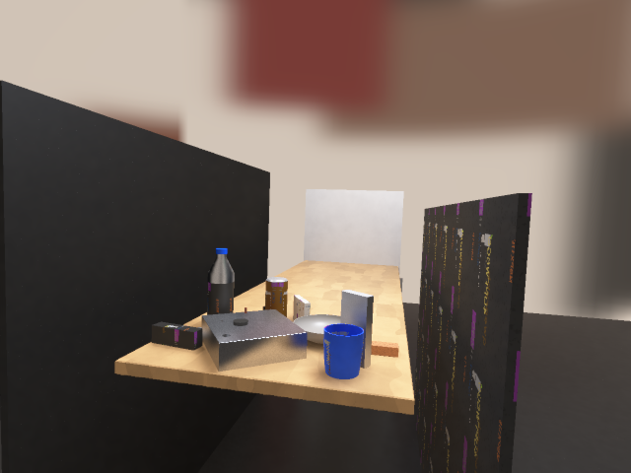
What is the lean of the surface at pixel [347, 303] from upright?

0°

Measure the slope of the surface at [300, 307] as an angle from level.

90°

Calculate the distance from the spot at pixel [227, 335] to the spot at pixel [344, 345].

256mm

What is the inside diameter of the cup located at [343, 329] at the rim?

77mm

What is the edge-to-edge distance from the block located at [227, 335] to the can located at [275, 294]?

81mm

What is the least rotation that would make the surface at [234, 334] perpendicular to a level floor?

89°

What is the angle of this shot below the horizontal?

4°

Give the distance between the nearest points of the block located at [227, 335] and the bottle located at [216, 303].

28mm

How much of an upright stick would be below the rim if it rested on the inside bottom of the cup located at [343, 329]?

84mm

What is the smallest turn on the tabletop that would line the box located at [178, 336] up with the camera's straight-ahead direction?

71°

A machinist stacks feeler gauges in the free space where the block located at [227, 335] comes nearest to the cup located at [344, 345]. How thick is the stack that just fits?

59mm

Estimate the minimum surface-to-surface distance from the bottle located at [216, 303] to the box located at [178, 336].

94mm

